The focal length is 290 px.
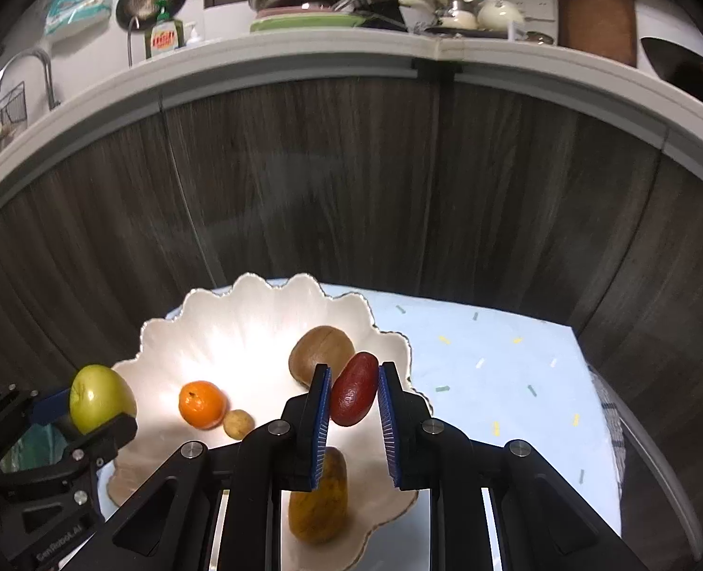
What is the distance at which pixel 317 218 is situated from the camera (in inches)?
18.94

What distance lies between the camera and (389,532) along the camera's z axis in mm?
165

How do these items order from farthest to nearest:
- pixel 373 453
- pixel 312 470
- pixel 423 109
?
pixel 423 109 > pixel 373 453 > pixel 312 470

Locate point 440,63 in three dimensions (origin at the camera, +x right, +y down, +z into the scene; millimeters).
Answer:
(151, -386, 378)

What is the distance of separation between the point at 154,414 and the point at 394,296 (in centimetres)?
31.1

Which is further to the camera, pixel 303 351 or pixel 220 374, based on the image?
pixel 220 374

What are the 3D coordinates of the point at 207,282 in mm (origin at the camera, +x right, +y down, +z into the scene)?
(-243, -7, 450)

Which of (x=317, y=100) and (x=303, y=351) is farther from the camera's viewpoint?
(x=317, y=100)

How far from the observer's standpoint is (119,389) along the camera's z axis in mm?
118

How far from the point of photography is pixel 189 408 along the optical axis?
211mm

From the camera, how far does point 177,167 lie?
32.3cm

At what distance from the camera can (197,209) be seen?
37.4 centimetres

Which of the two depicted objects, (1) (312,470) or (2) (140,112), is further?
(2) (140,112)

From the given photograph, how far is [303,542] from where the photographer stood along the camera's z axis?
5.50 inches

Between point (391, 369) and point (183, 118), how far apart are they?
15.35 inches

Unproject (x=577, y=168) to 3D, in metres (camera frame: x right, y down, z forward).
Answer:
(0.276, -0.147, 0.254)

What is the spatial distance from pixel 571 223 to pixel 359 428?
1.158 ft

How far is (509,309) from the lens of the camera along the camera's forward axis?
0.449m

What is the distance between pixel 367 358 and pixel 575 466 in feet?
0.845

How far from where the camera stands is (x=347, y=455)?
213 mm

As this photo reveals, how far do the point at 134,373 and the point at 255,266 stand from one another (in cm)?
29.2

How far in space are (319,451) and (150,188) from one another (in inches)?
16.15

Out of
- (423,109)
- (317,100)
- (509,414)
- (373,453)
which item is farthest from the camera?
(423,109)
